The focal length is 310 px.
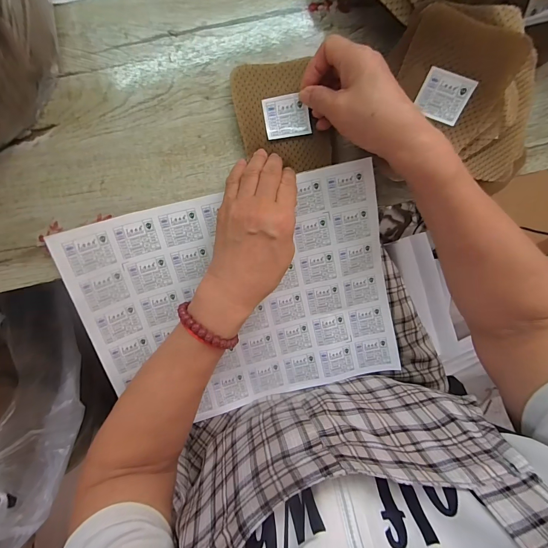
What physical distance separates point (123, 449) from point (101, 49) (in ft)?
1.238

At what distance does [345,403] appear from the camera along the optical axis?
27.1 cm

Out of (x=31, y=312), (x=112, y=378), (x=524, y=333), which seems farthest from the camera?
(x=31, y=312)

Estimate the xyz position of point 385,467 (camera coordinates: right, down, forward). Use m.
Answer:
(0.071, 0.122, 0.199)

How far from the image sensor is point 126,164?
0.323 meters

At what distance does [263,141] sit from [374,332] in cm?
25.5

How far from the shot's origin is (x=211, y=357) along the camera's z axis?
11.08 inches

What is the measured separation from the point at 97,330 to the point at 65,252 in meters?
0.086

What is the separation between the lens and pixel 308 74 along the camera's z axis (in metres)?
0.295

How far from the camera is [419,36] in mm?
292

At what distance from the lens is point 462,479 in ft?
0.648

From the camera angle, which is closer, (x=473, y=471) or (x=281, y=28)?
(x=473, y=471)

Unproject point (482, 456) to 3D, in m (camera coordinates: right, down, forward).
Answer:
(0.139, 0.122, 0.210)

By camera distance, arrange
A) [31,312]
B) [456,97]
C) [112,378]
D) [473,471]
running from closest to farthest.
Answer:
[473,471], [456,97], [112,378], [31,312]

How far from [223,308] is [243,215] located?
3.21 inches

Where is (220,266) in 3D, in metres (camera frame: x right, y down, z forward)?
(-0.047, -0.007, 0.276)

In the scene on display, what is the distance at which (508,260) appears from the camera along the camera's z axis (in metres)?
0.263

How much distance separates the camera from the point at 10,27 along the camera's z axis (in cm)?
24.3

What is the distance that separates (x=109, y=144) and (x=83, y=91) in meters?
0.054

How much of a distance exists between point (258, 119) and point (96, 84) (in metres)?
0.163

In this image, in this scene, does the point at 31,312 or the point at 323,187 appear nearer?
the point at 323,187

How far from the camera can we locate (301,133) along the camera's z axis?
0.323 meters
